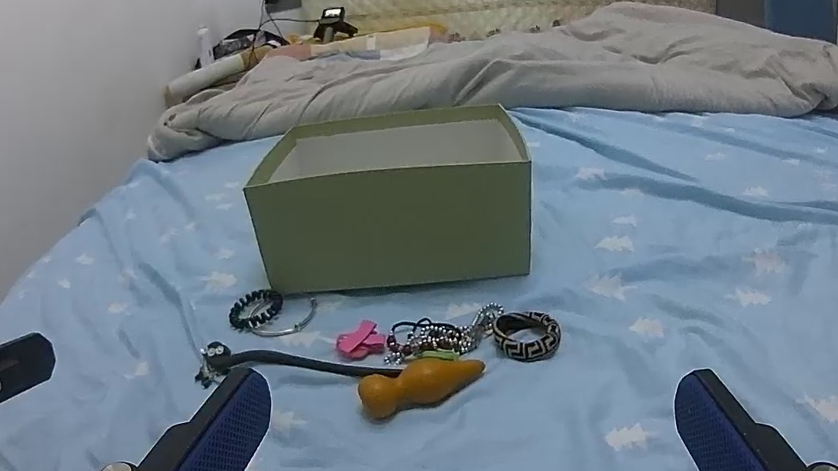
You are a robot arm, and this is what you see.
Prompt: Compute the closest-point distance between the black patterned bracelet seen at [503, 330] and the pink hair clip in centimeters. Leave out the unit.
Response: 8.0

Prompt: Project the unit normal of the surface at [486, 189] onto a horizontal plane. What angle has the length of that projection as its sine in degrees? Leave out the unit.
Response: 88

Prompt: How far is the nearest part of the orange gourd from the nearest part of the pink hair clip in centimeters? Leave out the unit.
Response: 5.0

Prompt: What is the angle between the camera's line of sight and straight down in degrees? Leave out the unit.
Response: 61

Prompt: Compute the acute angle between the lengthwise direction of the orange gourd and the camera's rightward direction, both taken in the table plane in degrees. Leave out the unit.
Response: 20

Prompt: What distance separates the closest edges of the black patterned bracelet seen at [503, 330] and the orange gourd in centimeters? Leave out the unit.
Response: 2.1

